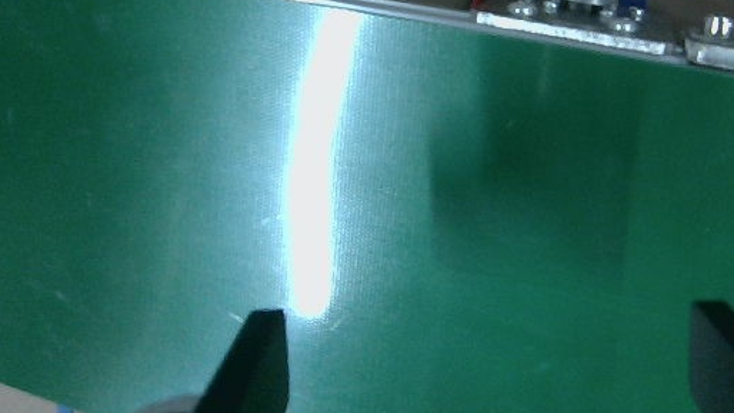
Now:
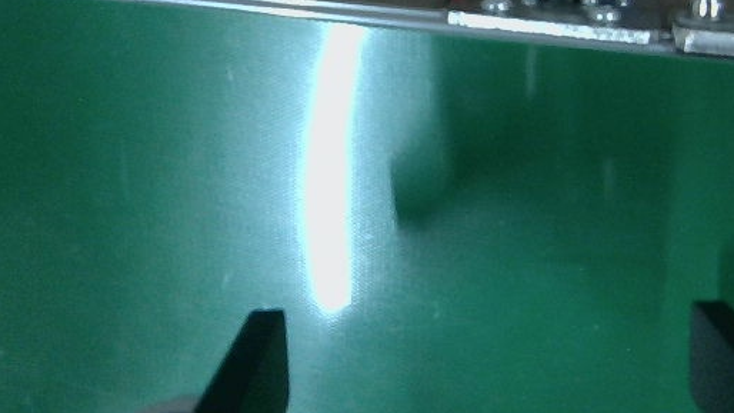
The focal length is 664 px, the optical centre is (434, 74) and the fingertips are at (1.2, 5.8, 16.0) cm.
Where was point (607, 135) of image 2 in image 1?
[617, 135]
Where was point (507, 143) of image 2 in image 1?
[519, 138]
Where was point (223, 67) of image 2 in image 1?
[241, 49]
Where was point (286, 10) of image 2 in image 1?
out of view
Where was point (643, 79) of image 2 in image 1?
[655, 86]
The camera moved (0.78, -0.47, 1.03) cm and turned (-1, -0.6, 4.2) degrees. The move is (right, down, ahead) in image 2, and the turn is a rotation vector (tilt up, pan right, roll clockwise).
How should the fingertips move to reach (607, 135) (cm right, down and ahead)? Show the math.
In image 1: (617, 135)
Lens distortion: small
Without the rotation = (617, 135) rotated by (1, 0.6, -4.2) degrees = (628, 110)
Shift in y = 110 − 135 = -25 px
Pixels from centre = 110 − 74 = 36 px
Depth = (focal length × move down − pixels from centre × move ahead) / shift = (664 × (-0.47) − 36 × 1.03) / (-25) = (-312.08 − 37.08) / (-25) = -349.16 / (-25) = 14.0 cm
Right of the camera = (x − centre x) × depth / focal length = (607 − 434) × 14.0 / 664 = 3.6 cm
Down from the camera = (y − centre y) × depth / focal length = (135 − 74) × 14.0 / 664 = 1.3 cm
From the fingertips = (right, down, depth) − fingertips = (3.6, 1.3, 14.0) − (1.2, 5.8, 16.0) = (2.4, -4.5, -2.0) cm
Between the fingers? no
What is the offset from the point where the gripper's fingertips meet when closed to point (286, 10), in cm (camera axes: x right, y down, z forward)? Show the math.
In image 1: out of view, so can't triangulate
Estimated depth ≈ 16.4 cm
Right of the camera = (x − centre x) × depth / focal length = (286 − 434) × 16.4 / 664 = -3.7 cm
Down from the camera = (y − centre y) × depth / focal length = (10 − 74) × 16.4 / 664 = -1.6 cm
From the fingertips = (right, down, depth) − fingertips = (-3.7, -1.6, 16.4) − (1.2, 5.8, 16.0) = (-4.9, -7.4, 0.4) cm
Between the fingers? no
